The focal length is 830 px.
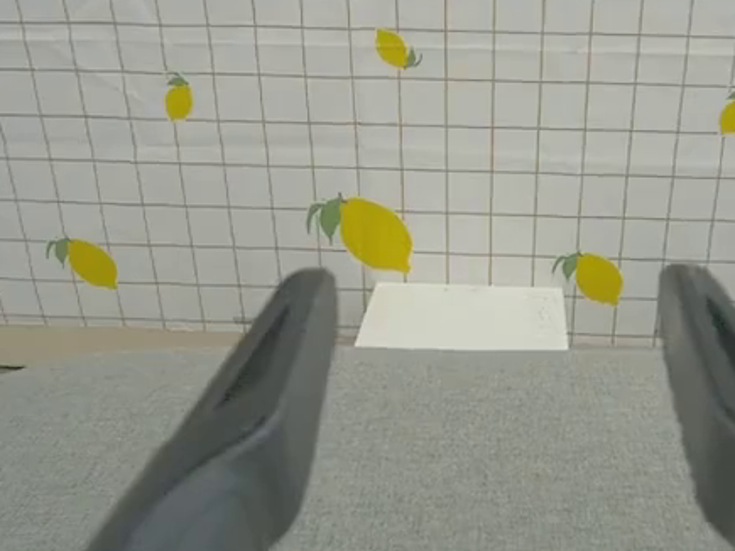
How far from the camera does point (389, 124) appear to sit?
0.878 meters

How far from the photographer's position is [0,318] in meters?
1.073

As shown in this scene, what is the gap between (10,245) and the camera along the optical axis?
101.9 cm

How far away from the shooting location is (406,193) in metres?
0.912

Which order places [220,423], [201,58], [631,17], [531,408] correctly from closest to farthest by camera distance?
[220,423], [531,408], [631,17], [201,58]

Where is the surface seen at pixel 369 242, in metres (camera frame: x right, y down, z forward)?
(0.001, -0.040, 0.947)

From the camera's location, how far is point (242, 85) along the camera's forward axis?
882mm

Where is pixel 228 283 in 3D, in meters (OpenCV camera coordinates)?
(-0.163, 0.006, 0.999)

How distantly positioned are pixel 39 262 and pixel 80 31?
0.955ft

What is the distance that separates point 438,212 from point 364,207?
83 millimetres

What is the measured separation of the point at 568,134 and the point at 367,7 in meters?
0.244

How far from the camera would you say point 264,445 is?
0.089m

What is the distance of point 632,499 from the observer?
32.0 centimetres

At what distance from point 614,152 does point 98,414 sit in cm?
61.5

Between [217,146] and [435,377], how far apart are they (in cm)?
57.3

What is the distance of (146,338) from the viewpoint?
3.433 feet

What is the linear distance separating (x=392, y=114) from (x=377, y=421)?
1.782 feet

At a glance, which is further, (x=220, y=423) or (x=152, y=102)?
(x=152, y=102)

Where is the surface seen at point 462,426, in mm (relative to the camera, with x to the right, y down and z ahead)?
(42, 68, 376)

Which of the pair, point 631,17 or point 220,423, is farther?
point 631,17

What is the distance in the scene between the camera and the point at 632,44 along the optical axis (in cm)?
80.2

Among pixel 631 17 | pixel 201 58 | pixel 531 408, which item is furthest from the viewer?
pixel 201 58

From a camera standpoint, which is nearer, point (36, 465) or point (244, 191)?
point (36, 465)
